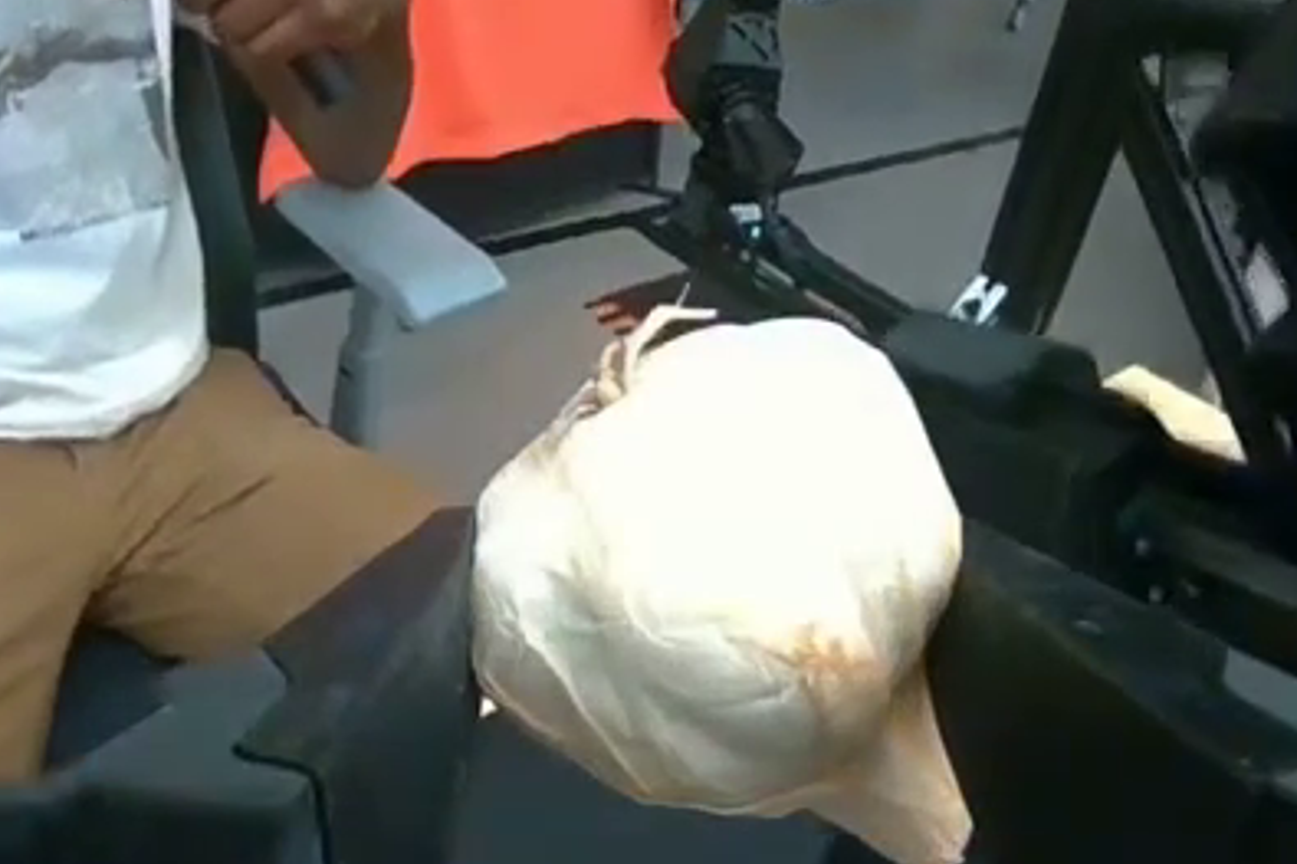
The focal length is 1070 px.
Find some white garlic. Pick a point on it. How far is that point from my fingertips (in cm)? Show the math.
Where the fingertips would meet: at (707, 561), depth ~ 10.9 cm
White garlic: at (717, 615), depth ~ 8.5 cm
Forward = object depth - fingertip depth = 8.5 - 10.9 = -2.4 cm
Right of the fingertips ~ -0.1 cm
Down from the fingertips ~ 0.0 cm
Total distance = sqrt(forward**2 + right**2 + down**2) = sqrt((-2.4)**2 + (-0.1)**2 + 0.0**2) = 2.4 cm
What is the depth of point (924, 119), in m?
3.798
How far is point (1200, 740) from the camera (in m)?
0.065
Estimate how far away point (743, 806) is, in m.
0.092
